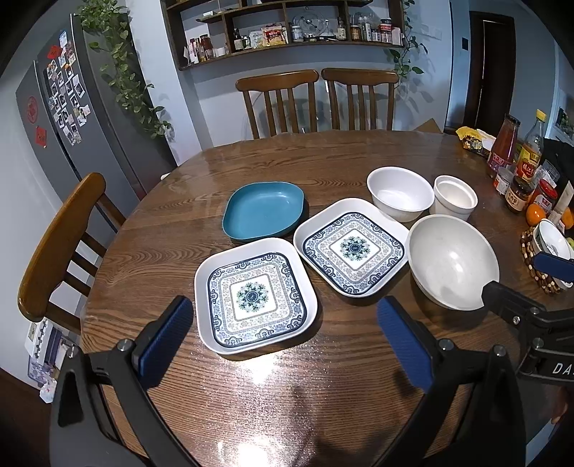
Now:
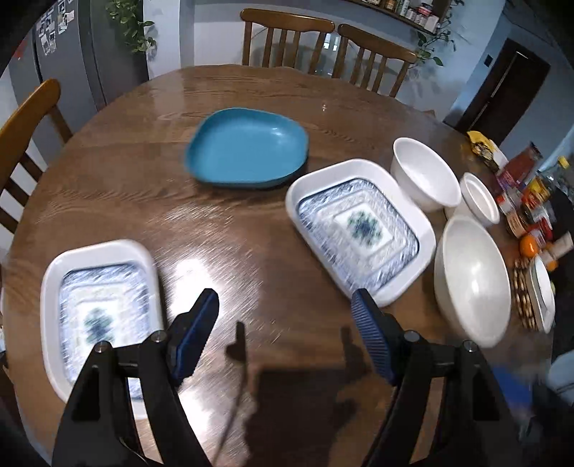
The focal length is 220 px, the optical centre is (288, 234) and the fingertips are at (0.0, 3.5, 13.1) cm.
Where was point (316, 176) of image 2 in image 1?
[313, 220]
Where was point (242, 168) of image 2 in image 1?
[262, 226]
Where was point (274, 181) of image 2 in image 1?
[284, 230]
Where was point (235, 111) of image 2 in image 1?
[249, 187]
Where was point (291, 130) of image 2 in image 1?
[291, 191]
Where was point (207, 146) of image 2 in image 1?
[236, 216]
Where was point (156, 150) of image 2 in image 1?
[200, 224]
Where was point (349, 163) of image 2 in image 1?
[338, 204]
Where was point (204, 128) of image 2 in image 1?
[231, 204]
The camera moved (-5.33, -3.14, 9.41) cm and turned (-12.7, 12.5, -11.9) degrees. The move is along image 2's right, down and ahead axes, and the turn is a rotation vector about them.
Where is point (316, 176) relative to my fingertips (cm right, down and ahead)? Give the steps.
Same point in image 1: (313, 220)
Lens distortion: small
Corrected for the turn = (313, 220) rotated by (12.7, -12.5, 11.9) degrees = (273, 170)
Disparity in x = 273 − 316 = -43 px
Pixels from centre = 273 − 288 = -15 px
Depth = (focal length × move right − pixels from centre × move ahead) / disparity = (220 × (-5.33) − (-15) × 9.41) / (-43) = (-1172.6 − (-141.15)) / (-43) = -1031.45 / (-43) = 24.0 cm
Right of the camera ≈ 3.2 cm
Down from the camera ≈ -6.5 cm
From the fingertips = (right, down, depth) − fingertips = (3.2, -6.5, 24.0) − (0.0, 3.5, 13.1) = (3.2, -10.0, 10.9) cm
Is that point where the fingertips would close? no
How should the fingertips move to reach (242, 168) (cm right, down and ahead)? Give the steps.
Same point in image 1: (262, 226)
Lens distortion: too large to triangulate
Depth ≈ 23.7 cm
Right of the camera ≈ -5.2 cm
Down from the camera ≈ -7.5 cm
From the fingertips = (right, down, depth) − fingertips = (-5.2, -7.5, 23.7) − (0.0, 3.5, 13.1) = (-5.2, -11.0, 10.6) cm
Is that point where the fingertips would close? no
